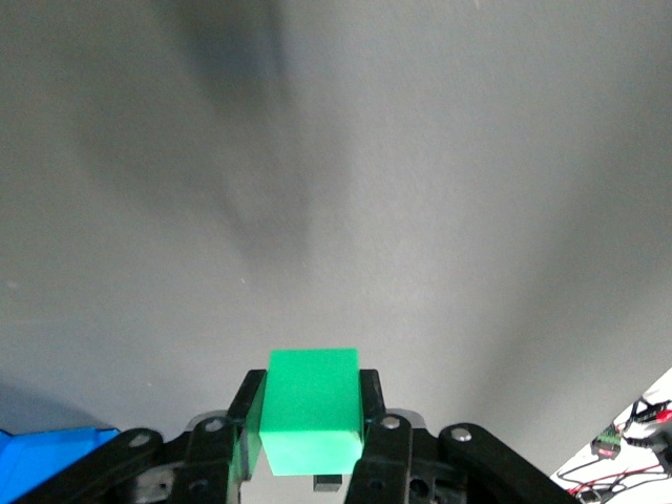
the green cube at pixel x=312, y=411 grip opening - 3.4 cm
